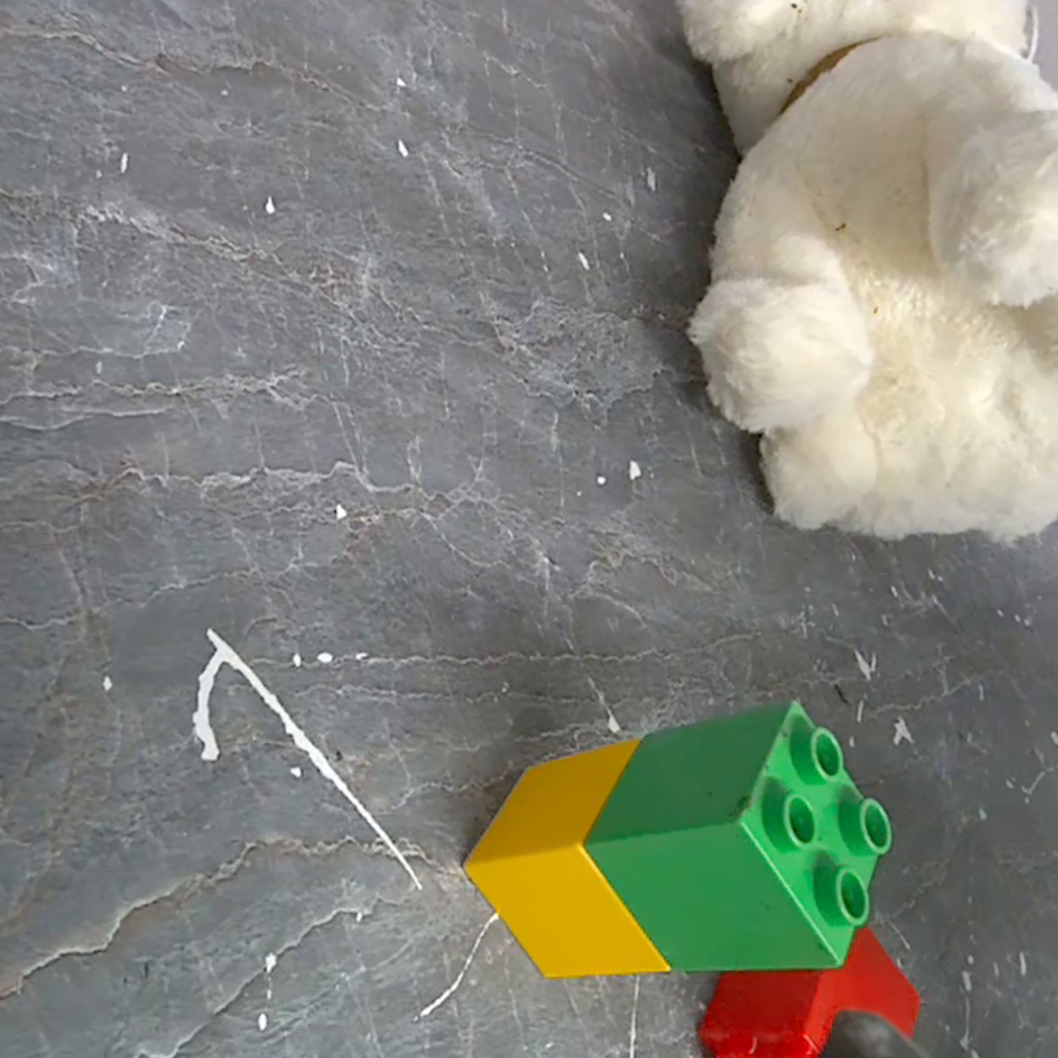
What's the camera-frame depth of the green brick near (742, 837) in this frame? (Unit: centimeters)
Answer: 18.2 centimeters.
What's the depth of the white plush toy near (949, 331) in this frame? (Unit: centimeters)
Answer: 32.7 centimeters.
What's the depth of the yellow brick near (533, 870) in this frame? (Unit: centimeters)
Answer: 22.3 centimeters.
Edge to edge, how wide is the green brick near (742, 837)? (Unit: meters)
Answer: 0.048 meters.
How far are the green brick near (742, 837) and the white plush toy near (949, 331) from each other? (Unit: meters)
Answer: 0.213 meters.
